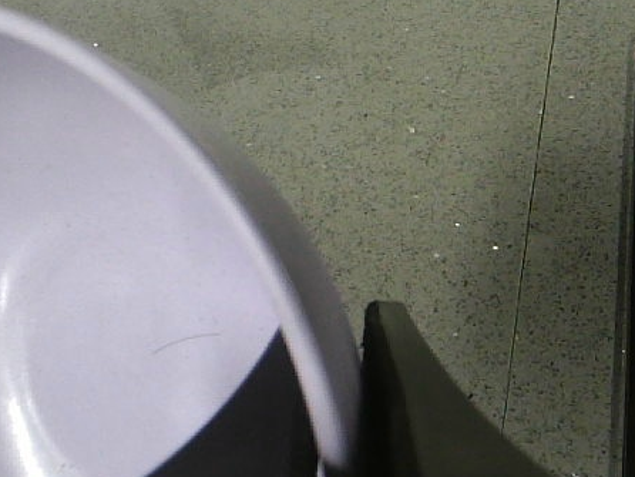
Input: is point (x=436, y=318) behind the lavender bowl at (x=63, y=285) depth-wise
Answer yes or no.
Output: Yes.
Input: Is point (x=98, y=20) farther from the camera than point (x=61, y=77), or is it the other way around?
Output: point (x=98, y=20)
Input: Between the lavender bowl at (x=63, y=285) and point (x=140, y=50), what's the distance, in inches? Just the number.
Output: 20.4
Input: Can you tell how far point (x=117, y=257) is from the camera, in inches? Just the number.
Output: 6.0
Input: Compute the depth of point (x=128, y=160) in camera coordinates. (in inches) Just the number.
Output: 5.3
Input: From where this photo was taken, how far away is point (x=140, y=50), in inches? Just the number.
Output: 24.9
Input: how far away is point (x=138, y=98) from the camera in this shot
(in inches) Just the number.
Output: 3.6
